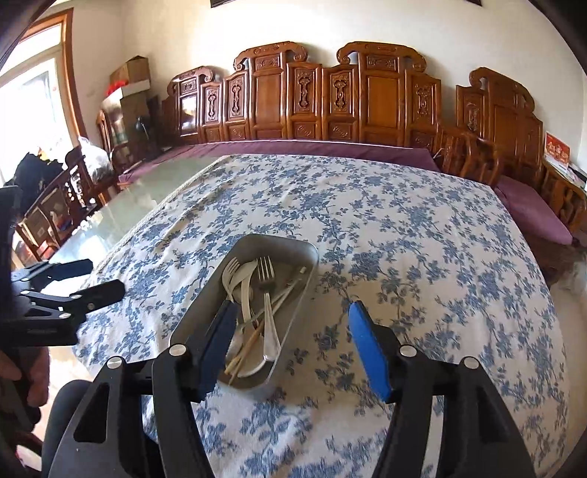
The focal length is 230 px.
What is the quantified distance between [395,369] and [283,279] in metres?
0.276

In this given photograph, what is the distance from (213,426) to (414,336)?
263 mm

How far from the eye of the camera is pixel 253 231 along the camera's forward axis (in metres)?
0.434

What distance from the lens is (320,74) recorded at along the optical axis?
110.9cm

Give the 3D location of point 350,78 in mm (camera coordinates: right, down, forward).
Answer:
(329, -938, 1064)

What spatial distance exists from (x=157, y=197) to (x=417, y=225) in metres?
0.716

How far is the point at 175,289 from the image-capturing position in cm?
33.5

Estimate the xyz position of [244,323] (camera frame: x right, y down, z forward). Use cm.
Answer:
(-6.1, 10.3, 26.3)

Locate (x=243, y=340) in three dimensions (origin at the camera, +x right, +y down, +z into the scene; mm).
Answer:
(-59, 118, 243)

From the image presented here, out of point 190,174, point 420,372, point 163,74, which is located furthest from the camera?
point 163,74

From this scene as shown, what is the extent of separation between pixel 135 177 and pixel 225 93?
856mm

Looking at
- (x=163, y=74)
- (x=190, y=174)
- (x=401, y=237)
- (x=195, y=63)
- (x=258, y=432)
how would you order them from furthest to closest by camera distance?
(x=163, y=74) > (x=195, y=63) > (x=190, y=174) > (x=401, y=237) > (x=258, y=432)

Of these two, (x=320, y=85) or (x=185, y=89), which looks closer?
(x=320, y=85)

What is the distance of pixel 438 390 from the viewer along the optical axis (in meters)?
0.053

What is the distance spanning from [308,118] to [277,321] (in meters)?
1.291

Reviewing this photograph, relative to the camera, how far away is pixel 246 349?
0.230 m

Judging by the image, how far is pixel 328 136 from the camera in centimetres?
126.7

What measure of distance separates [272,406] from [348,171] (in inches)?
23.24

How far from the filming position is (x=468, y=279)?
29.5 cm

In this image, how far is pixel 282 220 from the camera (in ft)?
1.486

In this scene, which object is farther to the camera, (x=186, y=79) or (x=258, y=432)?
(x=186, y=79)

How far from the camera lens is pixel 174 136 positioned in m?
1.639
